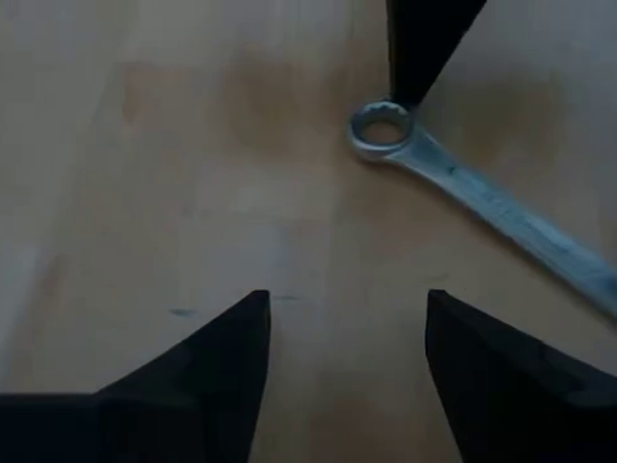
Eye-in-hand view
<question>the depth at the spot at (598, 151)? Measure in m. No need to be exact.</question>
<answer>0.14 meters from the camera.</answer>
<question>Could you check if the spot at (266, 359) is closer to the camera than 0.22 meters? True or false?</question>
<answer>True</answer>
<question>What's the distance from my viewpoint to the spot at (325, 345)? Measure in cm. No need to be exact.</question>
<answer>It's 11 centimeters away.</answer>
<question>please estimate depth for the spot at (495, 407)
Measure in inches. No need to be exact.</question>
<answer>Estimated at 3 inches.</answer>
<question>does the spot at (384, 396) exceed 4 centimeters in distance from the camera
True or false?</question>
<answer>True</answer>
